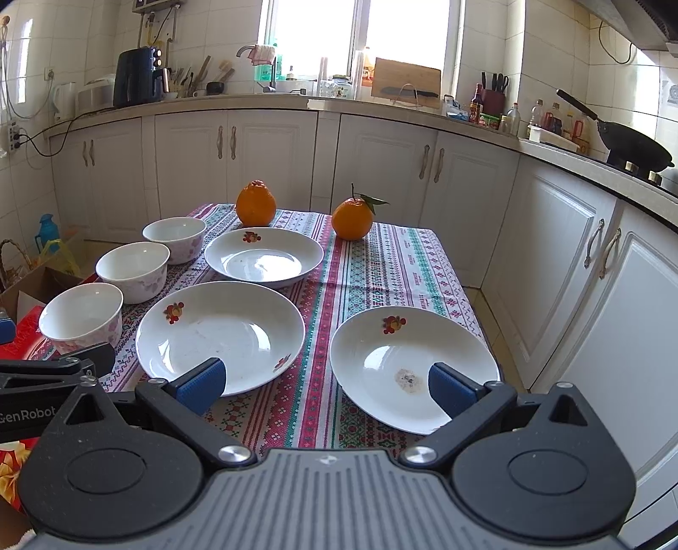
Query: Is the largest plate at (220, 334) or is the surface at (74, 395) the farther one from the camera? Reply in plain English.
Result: The largest plate at (220, 334) is farther.
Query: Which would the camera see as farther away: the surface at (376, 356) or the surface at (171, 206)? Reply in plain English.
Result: the surface at (171, 206)
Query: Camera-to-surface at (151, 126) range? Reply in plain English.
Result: Estimated at 1.118 m.
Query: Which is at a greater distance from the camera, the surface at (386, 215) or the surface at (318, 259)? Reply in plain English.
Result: The surface at (386, 215) is the more distant one.
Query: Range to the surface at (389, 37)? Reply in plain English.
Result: Close to 1.291 m.
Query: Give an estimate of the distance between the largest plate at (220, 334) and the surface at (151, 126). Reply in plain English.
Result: Straight line: 1.295 m.
